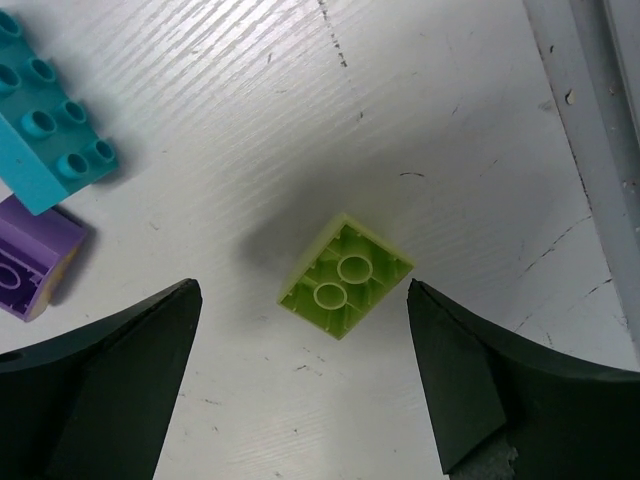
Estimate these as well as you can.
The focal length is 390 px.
Operator: To push the lime green lego seen at (350,267) away from the long purple lego seen at (38,245), should I put my hand on the left or right side of the lime green lego seen at (350,267), as seen from the camera?
Robot: left
Operator: Scanning this image left to right, as in English, would you reach the long purple lego seen at (38,245) after or before the centre?
Robot: before
